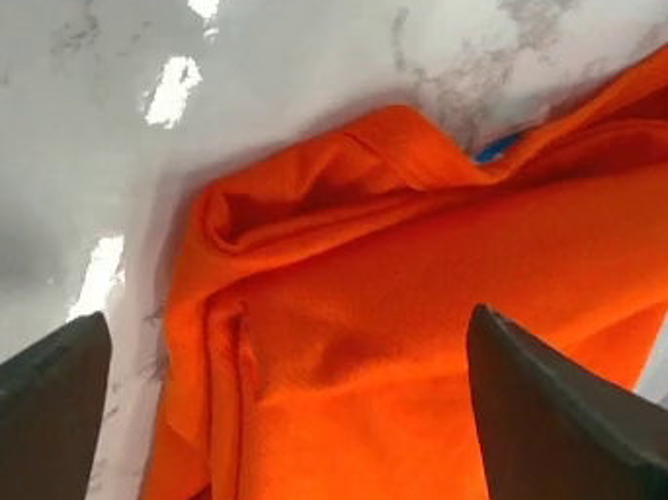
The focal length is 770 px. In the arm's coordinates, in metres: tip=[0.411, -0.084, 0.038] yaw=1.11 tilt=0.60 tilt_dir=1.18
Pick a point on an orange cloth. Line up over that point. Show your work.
Orange cloth: at (313, 479)
Spot straight below the gripper: (230, 258)
Error right in the picture ~ 0.004 m
Error up in the picture ~ -0.066 m
Picture right, in the arm's axes = (cos(yaw), sin(yaw)) = (cos(1.11), sin(1.11)) = (0.445, 0.896)
Picture up, in the arm's axes = (-sin(yaw), cos(yaw)) = (-0.896, 0.445)
Move = error right * picture right + error up * picture up = 0.004 * (0.445, 0.896) + (-0.066) * (-0.896, 0.445) = (0.061, -0.026) m
Goal = tip + move = (0.411, -0.084) + (0.061, -0.026) = (0.472, -0.110) m
Length of the move = sqrt(0.061**2 + (-0.026)**2) = 0.066 m
Already lined up (within 0.02 m)? 0.066 >= 0.02, so no
